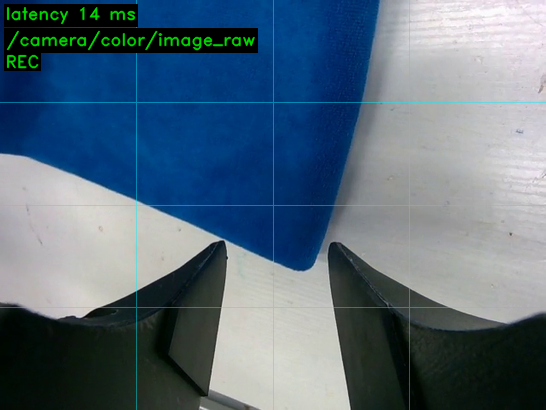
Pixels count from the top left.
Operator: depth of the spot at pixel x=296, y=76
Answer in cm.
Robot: 15.9 centimeters.
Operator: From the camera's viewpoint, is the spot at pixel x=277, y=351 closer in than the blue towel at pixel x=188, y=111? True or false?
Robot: False.
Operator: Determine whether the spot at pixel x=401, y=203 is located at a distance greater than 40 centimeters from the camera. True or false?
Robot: False.
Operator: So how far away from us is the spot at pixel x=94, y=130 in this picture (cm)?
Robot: 22.7 centimeters.
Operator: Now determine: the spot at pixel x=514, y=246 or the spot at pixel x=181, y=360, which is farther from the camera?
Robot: The spot at pixel x=514, y=246.
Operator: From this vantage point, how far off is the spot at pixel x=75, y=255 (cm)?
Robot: 31.0 centimeters.
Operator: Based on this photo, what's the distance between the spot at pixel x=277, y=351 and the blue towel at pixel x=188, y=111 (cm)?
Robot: 18.1 centimeters.
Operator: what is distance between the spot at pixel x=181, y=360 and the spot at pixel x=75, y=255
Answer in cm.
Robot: 28.0 centimeters.
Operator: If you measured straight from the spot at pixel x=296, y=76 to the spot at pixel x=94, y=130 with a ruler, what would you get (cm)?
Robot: 15.1 centimeters.
